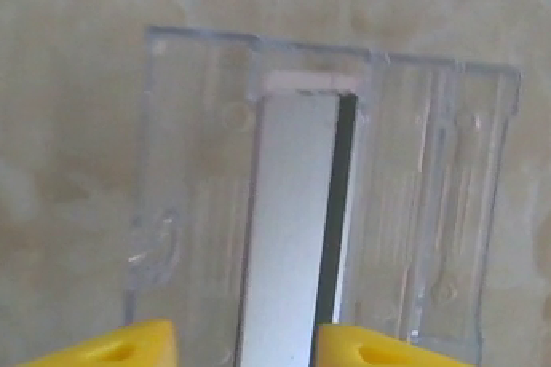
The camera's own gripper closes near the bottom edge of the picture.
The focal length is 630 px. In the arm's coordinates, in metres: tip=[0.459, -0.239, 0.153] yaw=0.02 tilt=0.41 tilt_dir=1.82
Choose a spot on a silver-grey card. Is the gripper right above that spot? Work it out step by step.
Silver-grey card: pixel (291, 249)
Going straight down, the gripper lands at: (265, 277)
Error right in the picture ≈ 0.005 m
Error up in the picture ≈ 0.002 m
Picture right, in the arm's axes = (cos(yaw), sin(yaw)) = (cos(0.02), sin(0.02)) = (1.000, 0.020)
Picture up, in the arm's axes = (-sin(yaw), cos(yaw)) = (-0.020, 1.000)
Move = error right × picture right + error up × picture up = 0.005 × (1.000, 0.020) + 0.002 × (-0.020, 1.000) = (0.005, 0.002) m
Goal = tip + move = (0.459, -0.239) + (0.005, 0.002) = (0.464, -0.237) m
Length of the move = √(0.005² + 0.002²) = 0.005 m
Lined up (within 0.02 m)? 0.005 < 0.02, so yes
